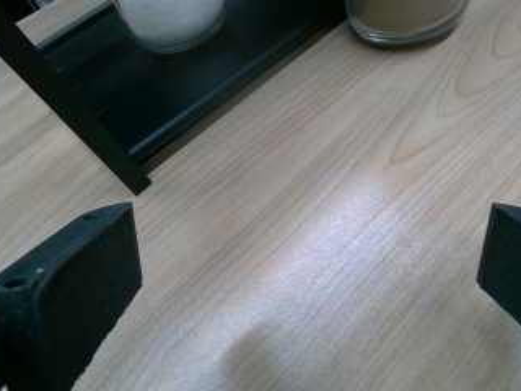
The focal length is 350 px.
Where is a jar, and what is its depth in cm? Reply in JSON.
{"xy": [393, 21], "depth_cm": 16.7}
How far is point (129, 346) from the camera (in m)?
0.123
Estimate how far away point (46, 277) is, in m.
0.062
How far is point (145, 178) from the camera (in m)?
0.166
